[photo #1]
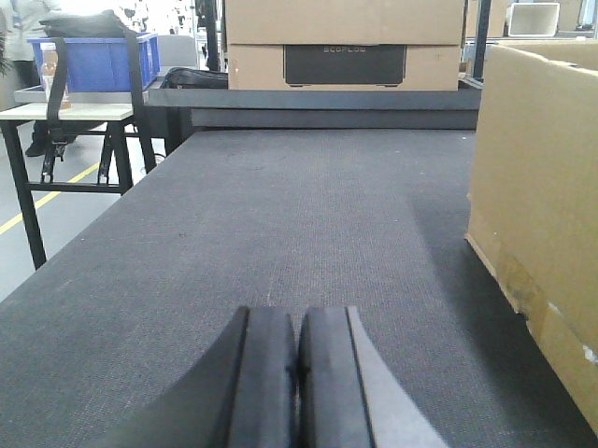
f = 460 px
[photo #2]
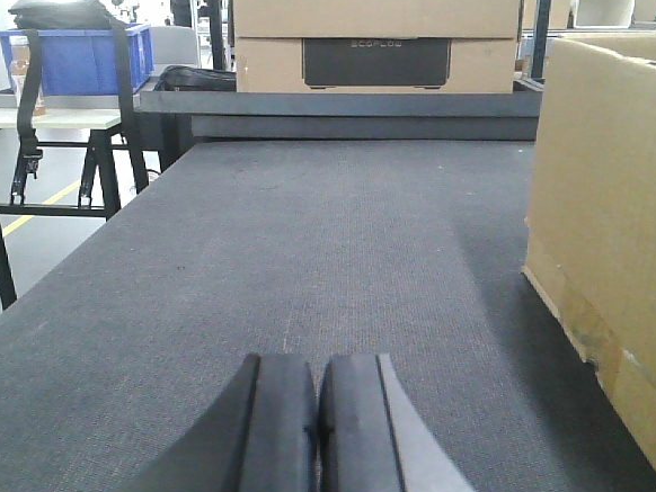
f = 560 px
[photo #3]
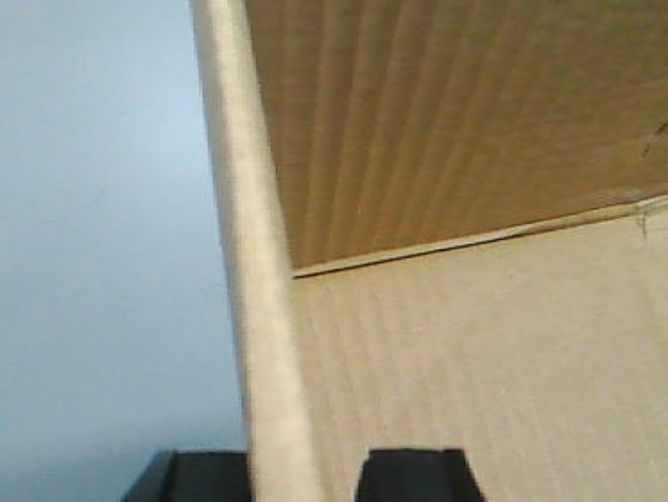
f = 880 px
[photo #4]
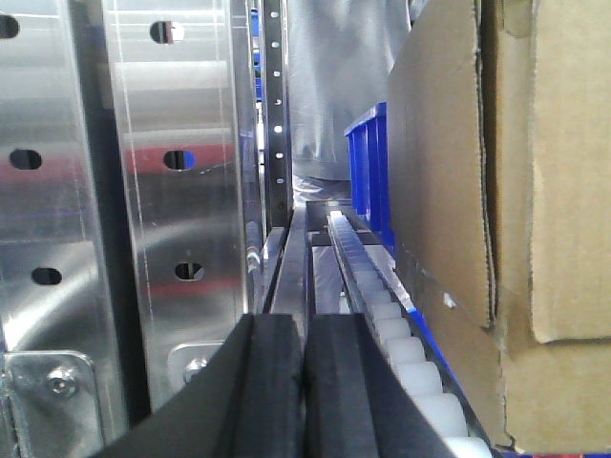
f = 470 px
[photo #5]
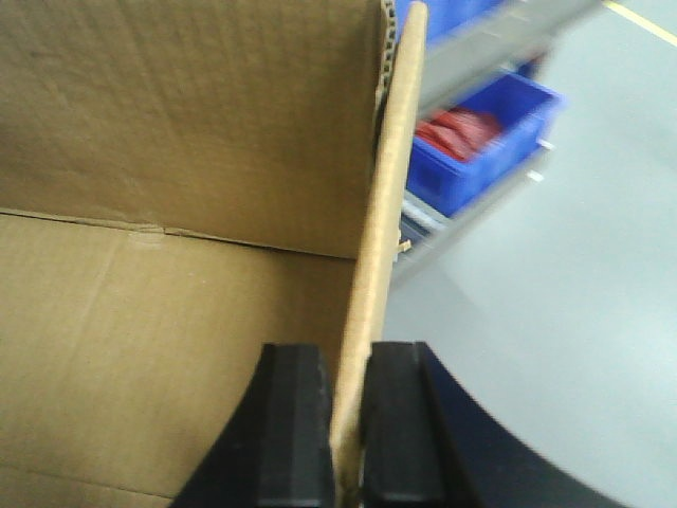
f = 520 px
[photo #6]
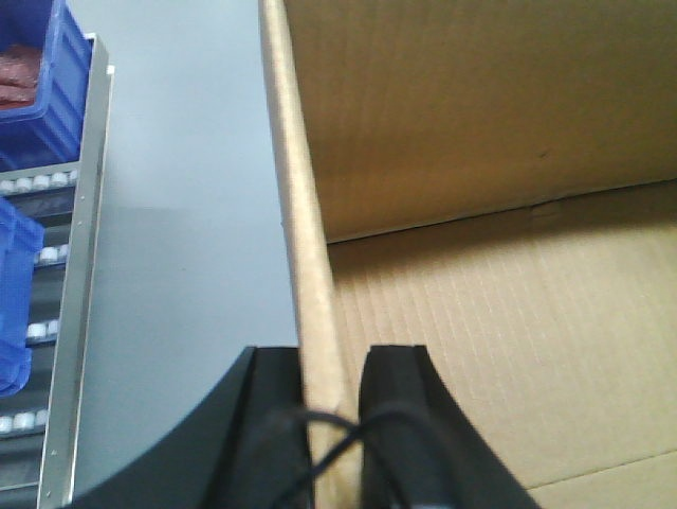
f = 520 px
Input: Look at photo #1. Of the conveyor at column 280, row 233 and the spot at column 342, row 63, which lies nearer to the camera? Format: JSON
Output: {"value": "conveyor at column 280, row 233"}
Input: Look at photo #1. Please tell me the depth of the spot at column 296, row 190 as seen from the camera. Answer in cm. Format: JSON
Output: {"value_cm": 67.2}
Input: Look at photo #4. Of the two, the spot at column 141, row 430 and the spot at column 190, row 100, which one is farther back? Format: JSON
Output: {"value": "spot at column 190, row 100"}
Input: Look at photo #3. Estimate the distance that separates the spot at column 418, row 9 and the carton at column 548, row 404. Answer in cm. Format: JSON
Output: {"value_cm": 16.2}
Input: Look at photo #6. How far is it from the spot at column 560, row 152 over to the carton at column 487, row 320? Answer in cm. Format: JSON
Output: {"value_cm": 10.6}
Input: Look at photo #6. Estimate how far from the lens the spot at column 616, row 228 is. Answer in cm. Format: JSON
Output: {"value_cm": 34.4}
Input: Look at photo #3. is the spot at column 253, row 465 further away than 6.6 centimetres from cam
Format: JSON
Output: {"value": true}
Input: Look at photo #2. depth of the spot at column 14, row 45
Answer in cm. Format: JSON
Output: {"value_cm": 140.0}
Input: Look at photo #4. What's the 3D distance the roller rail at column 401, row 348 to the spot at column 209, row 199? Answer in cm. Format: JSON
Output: {"value_cm": 18.7}
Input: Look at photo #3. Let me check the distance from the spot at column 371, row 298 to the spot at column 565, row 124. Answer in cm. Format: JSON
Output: {"value_cm": 9.0}
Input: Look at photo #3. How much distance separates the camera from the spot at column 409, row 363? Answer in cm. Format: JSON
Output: {"value_cm": 30.5}
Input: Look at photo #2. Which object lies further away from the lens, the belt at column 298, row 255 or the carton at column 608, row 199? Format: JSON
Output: {"value": "belt"}
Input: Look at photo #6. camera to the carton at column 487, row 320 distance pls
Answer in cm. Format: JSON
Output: {"value_cm": 31.0}
